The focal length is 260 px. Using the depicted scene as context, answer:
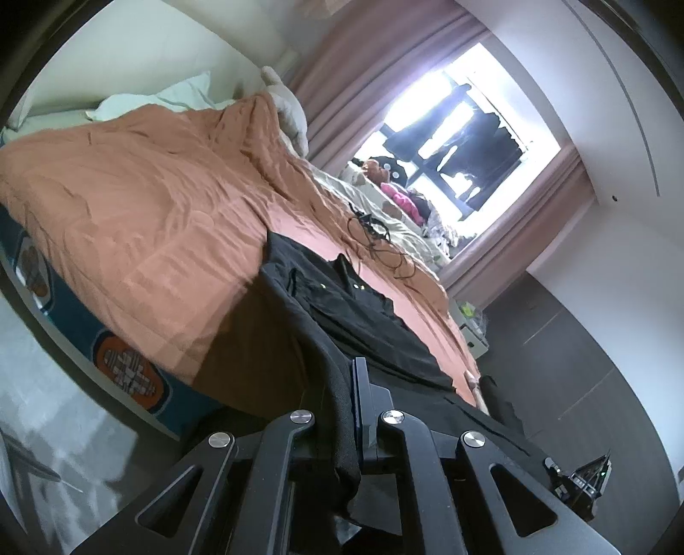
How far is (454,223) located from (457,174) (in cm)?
52.2

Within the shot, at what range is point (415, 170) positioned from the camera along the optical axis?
102.51 inches

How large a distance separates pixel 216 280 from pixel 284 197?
2.108 ft

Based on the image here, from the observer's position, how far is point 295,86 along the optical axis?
54.88 inches

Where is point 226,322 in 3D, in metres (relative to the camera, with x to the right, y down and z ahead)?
(-0.160, 0.035, 0.338)

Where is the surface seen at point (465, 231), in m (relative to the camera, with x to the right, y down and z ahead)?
(1.265, -0.680, 2.448)

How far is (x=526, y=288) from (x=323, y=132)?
2.181m

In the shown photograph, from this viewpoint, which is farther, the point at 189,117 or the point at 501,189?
the point at 501,189

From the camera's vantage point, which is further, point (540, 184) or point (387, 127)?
point (387, 127)

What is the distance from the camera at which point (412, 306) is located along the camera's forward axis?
109.4cm

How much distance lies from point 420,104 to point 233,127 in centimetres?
215.4

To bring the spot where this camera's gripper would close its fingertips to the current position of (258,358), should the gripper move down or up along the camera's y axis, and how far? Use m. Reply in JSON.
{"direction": "down", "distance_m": 0.048}

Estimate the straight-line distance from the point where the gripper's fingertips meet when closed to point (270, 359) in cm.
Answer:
24.8

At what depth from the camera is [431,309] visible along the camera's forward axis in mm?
1213

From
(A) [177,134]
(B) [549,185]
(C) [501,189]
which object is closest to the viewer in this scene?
(A) [177,134]

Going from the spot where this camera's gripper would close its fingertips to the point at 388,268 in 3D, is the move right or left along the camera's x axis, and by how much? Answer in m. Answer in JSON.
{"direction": "right", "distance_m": 0.205}

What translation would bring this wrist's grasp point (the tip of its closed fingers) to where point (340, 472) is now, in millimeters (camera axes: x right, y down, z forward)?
(0, 20, -61)

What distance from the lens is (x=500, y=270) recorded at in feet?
6.765

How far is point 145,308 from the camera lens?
0.250 metres

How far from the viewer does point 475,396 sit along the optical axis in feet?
2.666

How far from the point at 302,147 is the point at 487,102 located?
2084mm

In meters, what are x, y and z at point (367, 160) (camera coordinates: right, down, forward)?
(0.225, -1.255, 2.179)

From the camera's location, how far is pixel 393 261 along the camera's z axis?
118.3 cm

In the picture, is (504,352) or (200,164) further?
(504,352)

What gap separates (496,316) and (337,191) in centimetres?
181.7

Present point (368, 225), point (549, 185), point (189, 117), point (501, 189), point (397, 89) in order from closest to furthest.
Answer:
point (189, 117) < point (368, 225) < point (397, 89) < point (549, 185) < point (501, 189)

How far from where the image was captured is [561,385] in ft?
4.196
